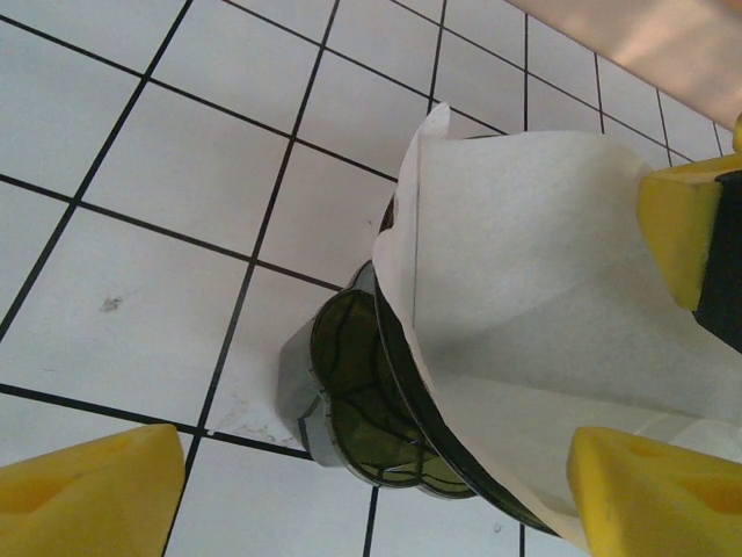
how much further does the gripper need to advance to be level with the dripper located at <402, 375>
Reply in plain English.
The dripper located at <402, 375>: 0.5 centimetres.

Could you tell me how far to the left or right the dripper located at <402, 375> is from the fingers? Reply in plain English.
About 0.5 centimetres to the right, I think.

Gripper vs the dripper located at <402, 375> in the camera picture: move up or move down to point straight at it? Reply in plain English.
Up from the camera's view.

